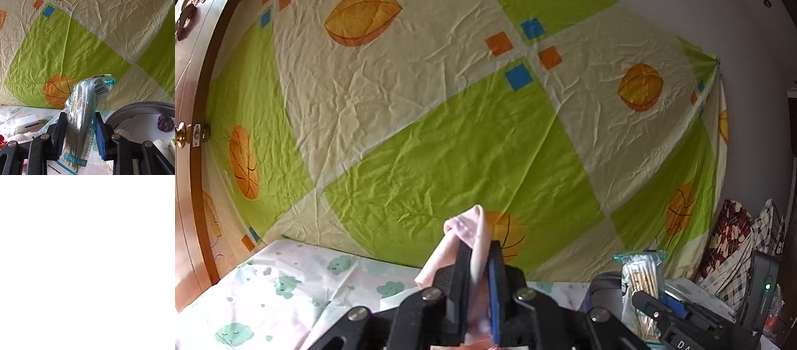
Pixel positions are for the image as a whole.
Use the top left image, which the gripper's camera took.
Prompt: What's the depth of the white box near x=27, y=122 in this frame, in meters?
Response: 0.316 m

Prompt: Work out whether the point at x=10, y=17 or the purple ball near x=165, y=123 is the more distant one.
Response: The point at x=10, y=17

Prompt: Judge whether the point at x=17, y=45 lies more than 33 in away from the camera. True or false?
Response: False

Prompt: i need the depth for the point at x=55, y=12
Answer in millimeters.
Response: 289 mm

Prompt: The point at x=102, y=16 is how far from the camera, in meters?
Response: 0.277 m

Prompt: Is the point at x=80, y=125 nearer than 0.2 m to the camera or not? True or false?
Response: True

